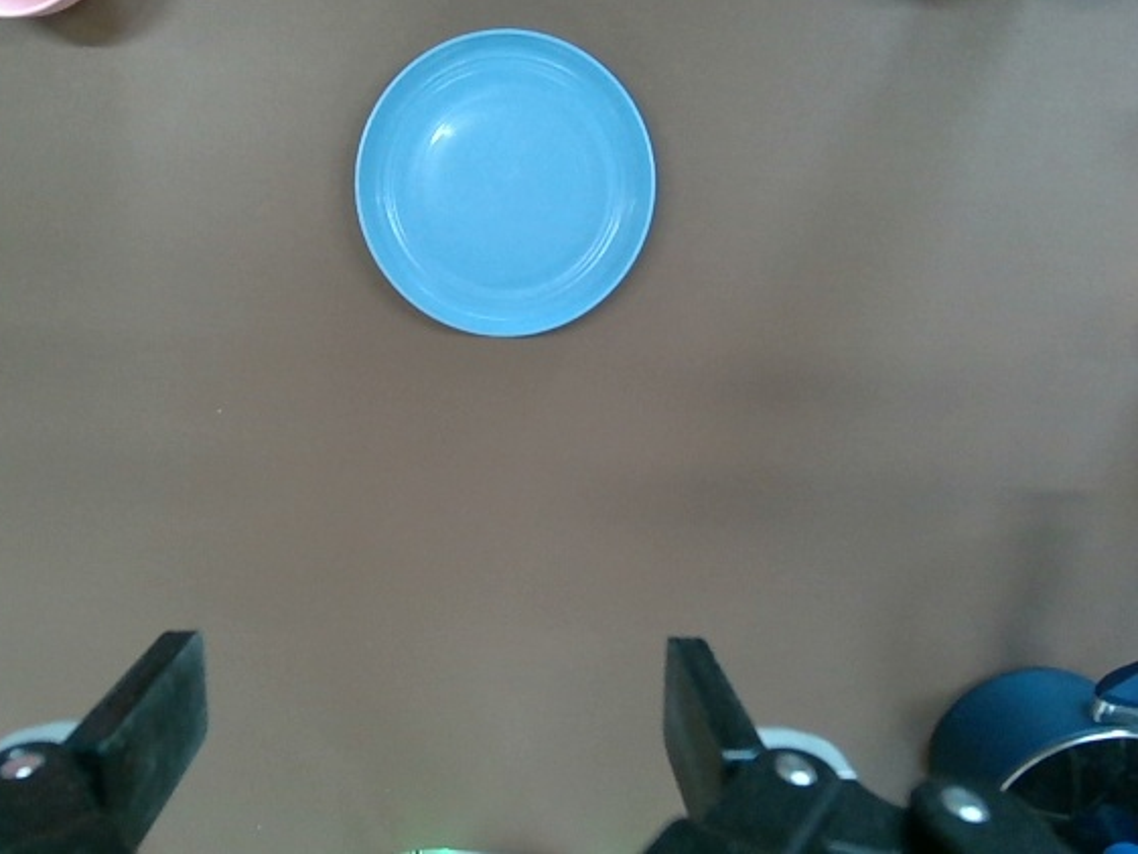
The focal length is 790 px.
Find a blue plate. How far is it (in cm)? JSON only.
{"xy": [504, 189], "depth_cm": 53.9}
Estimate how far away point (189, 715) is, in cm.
14.2
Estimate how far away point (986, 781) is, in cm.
55.4
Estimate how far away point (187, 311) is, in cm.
56.9
